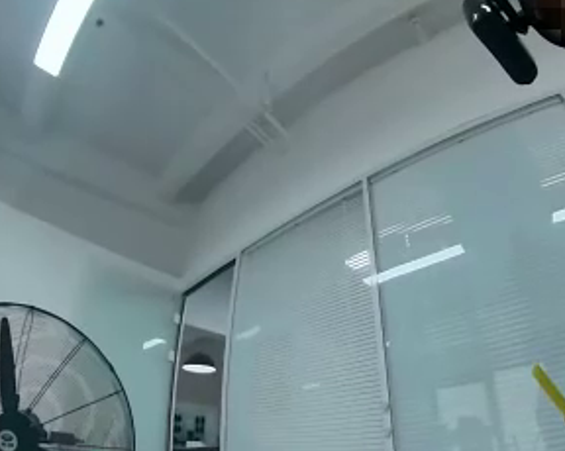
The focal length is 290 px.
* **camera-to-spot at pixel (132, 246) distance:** 289 centimetres
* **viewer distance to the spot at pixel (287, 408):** 128 centimetres
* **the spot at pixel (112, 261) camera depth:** 260 centimetres
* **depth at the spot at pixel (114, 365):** 216 centimetres
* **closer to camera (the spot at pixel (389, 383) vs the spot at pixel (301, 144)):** the spot at pixel (389, 383)
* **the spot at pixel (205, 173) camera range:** 339 centimetres
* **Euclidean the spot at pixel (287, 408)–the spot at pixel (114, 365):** 163 centimetres
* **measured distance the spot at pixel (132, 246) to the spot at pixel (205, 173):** 104 centimetres
